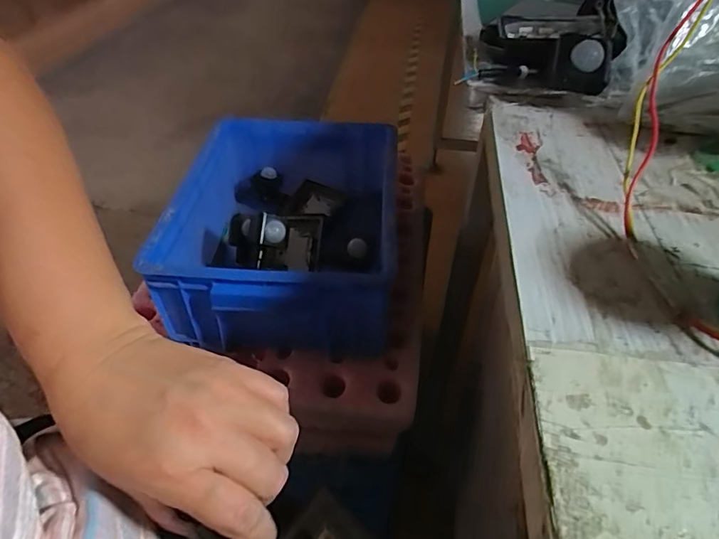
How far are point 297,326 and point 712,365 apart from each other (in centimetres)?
38.2

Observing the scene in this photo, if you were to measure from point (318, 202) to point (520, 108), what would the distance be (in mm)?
409

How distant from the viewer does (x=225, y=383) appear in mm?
244

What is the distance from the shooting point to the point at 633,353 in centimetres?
21.1

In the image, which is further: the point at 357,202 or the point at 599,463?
the point at 357,202

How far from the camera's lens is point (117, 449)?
8.64 inches

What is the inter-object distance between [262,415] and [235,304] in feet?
0.839

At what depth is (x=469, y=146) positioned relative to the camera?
5.595 ft

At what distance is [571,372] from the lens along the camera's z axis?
0.663 feet

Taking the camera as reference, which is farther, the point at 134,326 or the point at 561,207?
the point at 561,207

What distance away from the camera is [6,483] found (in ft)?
0.665

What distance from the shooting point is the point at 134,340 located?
251 mm

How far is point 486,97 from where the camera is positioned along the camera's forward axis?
424mm

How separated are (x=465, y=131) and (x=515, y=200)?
2118 mm

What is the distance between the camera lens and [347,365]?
0.552 m

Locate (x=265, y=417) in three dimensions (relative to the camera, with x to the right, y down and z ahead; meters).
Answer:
(-0.048, 0.076, 0.252)

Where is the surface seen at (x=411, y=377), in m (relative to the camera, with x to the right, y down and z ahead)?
(0.057, 0.118, 0.539)

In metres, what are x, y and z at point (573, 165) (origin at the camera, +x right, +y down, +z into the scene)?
(0.146, -0.071, 0.334)

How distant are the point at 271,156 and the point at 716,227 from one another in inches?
23.56

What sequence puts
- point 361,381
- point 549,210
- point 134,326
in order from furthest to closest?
point 361,381 > point 549,210 > point 134,326

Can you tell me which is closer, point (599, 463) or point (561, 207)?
point (599, 463)

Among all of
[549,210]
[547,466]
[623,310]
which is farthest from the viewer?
[549,210]

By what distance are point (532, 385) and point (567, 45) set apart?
0.998 feet
